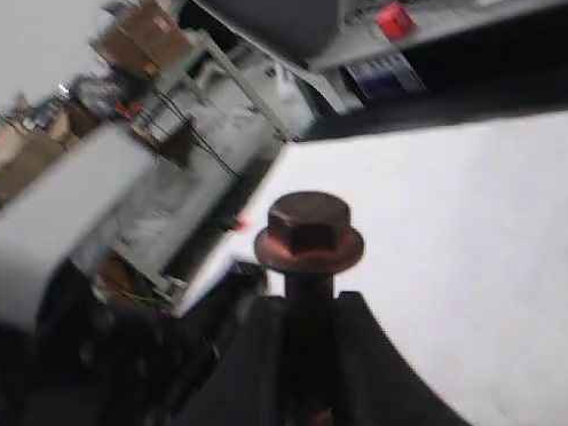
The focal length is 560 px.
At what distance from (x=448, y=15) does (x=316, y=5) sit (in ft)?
1.595

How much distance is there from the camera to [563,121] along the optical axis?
557 millimetres

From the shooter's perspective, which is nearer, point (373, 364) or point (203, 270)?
point (373, 364)

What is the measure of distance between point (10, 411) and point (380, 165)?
558 millimetres

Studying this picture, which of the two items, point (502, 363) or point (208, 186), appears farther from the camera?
point (208, 186)

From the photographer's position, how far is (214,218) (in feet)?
9.041

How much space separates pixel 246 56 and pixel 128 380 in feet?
9.714

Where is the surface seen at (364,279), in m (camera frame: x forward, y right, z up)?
(0.572, 0.082, -0.067)

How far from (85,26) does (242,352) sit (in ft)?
10.744

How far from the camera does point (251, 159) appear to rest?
9.612ft

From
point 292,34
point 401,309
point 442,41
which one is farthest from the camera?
point 292,34

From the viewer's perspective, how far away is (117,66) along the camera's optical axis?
6.562 ft

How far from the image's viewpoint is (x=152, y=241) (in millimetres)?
2780

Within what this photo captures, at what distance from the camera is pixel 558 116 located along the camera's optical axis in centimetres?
56.8

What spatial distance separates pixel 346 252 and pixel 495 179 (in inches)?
19.81

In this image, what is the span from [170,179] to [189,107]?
42.2 centimetres

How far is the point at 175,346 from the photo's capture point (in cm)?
25.2

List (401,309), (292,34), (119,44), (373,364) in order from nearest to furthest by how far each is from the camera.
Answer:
(373,364), (401,309), (292,34), (119,44)

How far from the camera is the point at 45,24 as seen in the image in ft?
9.656

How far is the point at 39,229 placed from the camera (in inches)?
7.98

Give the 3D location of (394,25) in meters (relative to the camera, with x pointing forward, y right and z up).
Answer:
(0.693, 0.140, 0.237)

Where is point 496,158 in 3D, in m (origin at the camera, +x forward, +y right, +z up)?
(0.580, 0.223, 0.057)

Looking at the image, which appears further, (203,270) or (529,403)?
(203,270)
